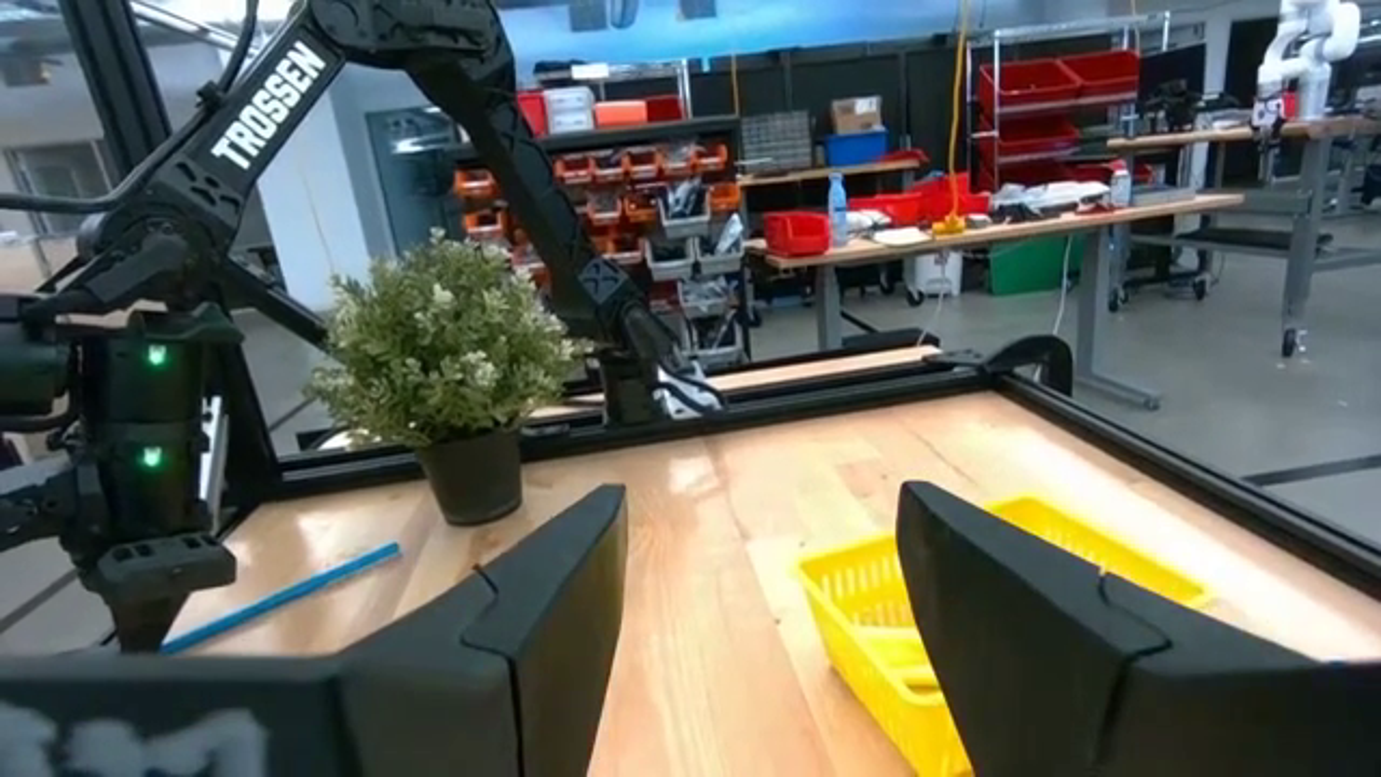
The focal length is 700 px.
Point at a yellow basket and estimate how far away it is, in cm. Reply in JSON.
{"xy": [851, 575], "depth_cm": 36.0}
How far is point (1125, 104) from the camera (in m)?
4.11
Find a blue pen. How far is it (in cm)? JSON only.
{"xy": [391, 551], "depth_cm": 52.5}
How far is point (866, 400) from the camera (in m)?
0.70
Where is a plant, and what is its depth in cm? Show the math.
Pixel: (454, 352)
Endpoints: (333, 317), (568, 372)
Apparent span = sqrt((568 - 333)^2 + (372 - 317)^2) = 241 px
Actual span ≈ 16.9 cm
Distance = focal length * actual span / apparent span = 700 * 16.9 / 241 = 49.1 cm
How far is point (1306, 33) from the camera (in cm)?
284.1
